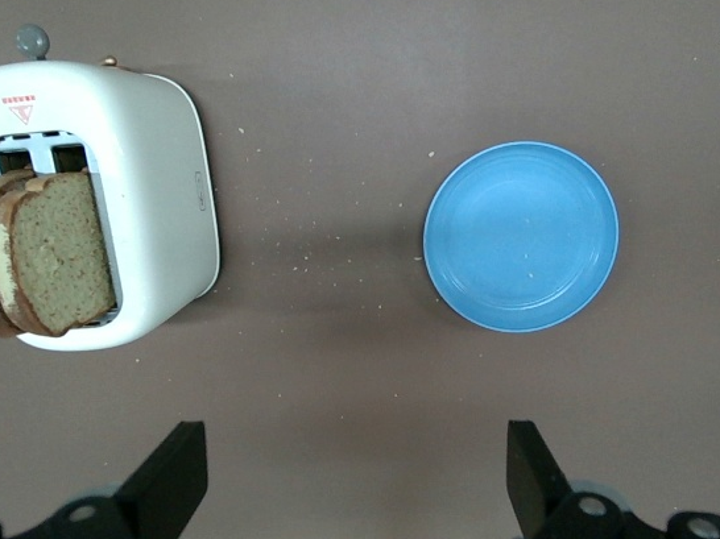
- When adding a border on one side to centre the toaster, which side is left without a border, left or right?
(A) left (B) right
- B
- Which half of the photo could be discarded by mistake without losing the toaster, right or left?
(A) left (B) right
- B
